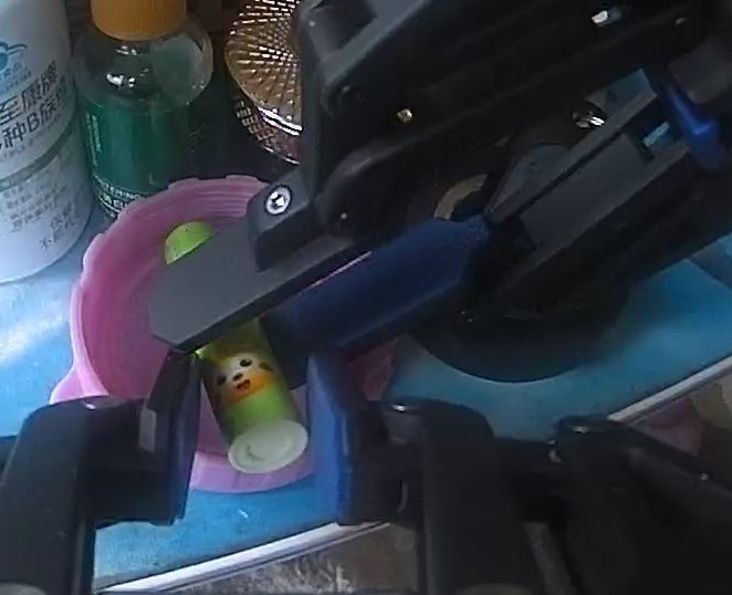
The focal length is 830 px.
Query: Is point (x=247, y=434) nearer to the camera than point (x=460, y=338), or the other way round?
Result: Point (x=247, y=434).
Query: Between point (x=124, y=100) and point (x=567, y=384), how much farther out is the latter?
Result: Around 4.2 centimeters.
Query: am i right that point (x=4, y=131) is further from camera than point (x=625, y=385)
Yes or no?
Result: No.
